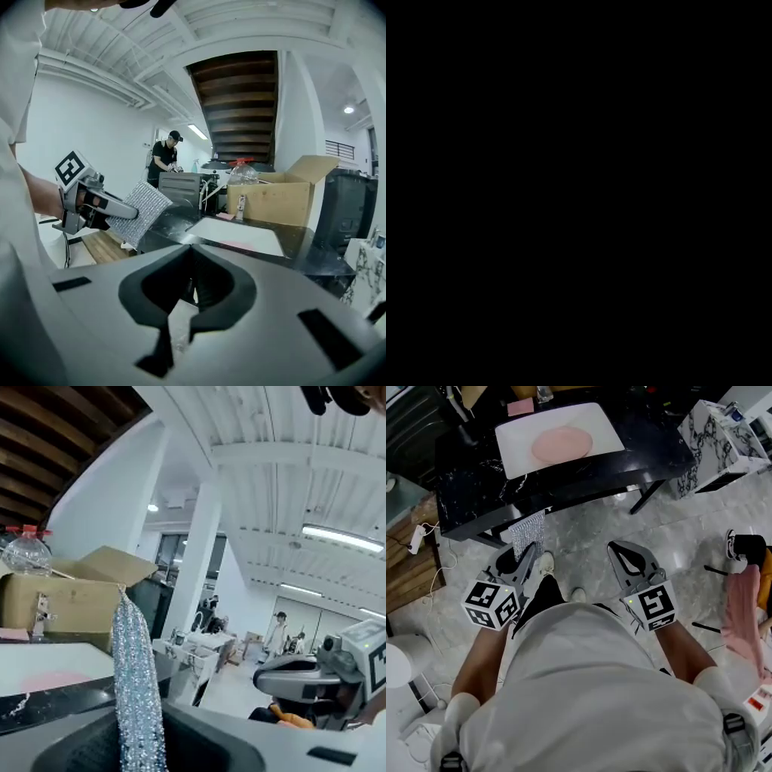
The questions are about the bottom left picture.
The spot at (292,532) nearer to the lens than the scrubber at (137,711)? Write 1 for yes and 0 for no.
0
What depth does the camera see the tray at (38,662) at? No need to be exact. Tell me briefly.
I'd say 0.3 m.
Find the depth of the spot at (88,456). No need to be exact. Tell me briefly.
Approximately 1.5 m.
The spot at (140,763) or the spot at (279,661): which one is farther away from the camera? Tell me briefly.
The spot at (279,661) is deeper.
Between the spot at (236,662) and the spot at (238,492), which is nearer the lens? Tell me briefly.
The spot at (238,492) is nearer.
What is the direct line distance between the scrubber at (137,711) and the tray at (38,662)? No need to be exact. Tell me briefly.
0.5 m
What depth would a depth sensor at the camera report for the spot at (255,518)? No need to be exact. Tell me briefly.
The spot at (255,518) sits about 3.1 m away.
